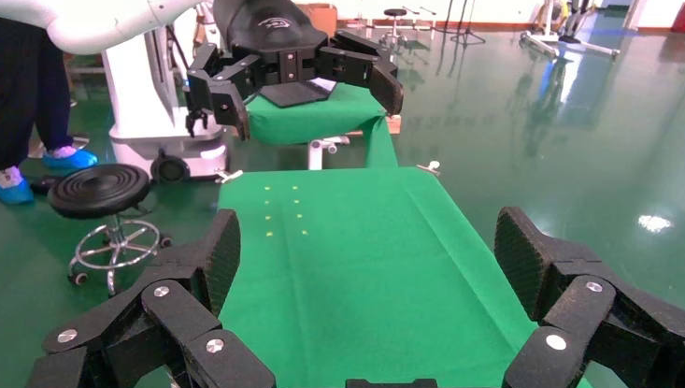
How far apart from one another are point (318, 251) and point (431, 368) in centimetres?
30.9

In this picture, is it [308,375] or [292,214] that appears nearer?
[308,375]

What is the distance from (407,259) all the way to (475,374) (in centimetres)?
25.7

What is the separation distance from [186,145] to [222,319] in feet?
4.605

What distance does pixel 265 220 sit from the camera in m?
0.882

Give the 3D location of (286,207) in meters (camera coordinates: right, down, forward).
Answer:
(-0.128, 0.030, 0.930)

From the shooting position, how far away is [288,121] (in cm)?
142.0

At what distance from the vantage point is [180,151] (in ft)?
6.214

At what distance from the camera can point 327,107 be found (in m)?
1.459

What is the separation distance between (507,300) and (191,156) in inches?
63.08

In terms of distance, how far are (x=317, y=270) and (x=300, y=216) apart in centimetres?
17.3

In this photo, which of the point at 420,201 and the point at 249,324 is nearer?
the point at 249,324

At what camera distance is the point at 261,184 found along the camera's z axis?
1.007 metres

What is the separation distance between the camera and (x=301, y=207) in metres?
0.934

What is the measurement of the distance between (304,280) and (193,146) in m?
1.362

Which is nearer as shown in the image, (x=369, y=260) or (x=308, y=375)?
(x=308, y=375)

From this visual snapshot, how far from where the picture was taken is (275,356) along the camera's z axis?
1.977 ft

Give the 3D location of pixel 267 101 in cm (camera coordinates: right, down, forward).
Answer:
(-27.5, -34.0, 149.9)

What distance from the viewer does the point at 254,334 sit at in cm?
63.2

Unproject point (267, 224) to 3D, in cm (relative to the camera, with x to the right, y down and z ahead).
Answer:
(-15.9, 6.6, 86.9)

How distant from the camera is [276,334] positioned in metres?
0.635
